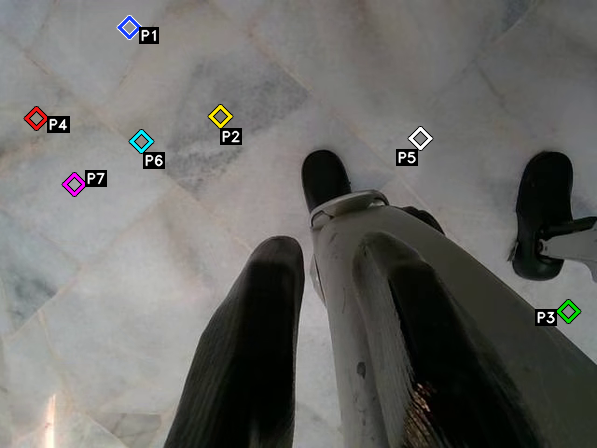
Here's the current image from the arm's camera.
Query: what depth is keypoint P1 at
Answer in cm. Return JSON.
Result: {"estimate_cm": 60.0}
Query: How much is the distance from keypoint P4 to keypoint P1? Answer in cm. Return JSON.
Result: {"estimate_cm": 22.5}
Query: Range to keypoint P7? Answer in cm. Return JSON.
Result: {"estimate_cm": 65.6}
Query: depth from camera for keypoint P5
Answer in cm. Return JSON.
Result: {"estimate_cm": 60.2}
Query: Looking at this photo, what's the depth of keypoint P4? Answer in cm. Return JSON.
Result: {"estimate_cm": 64.0}
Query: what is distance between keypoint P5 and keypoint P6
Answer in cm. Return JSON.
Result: {"estimate_cm": 45.8}
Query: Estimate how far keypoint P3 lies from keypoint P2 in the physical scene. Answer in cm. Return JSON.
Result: {"estimate_cm": 66.9}
